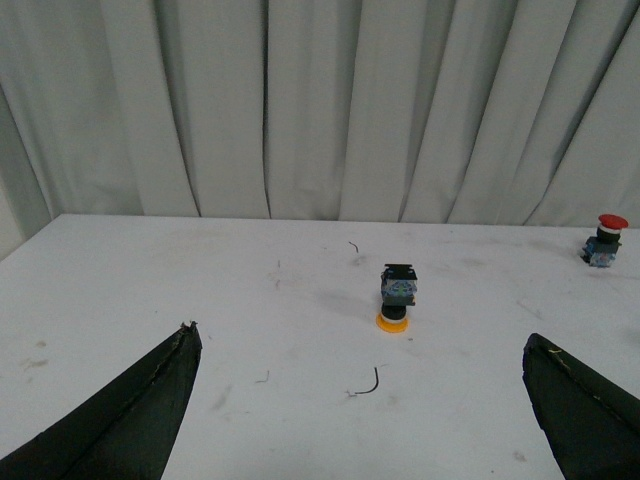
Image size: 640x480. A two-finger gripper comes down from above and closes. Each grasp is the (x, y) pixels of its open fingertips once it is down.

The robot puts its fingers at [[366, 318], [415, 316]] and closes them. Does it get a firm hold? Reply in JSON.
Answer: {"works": false, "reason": "misses"}

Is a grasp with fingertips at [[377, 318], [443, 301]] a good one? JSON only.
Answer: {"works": false, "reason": "slips"}

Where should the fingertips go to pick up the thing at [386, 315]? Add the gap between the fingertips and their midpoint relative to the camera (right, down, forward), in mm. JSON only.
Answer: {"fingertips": [[377, 278], [419, 309]], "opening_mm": 68, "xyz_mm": [88, 54, 458]}

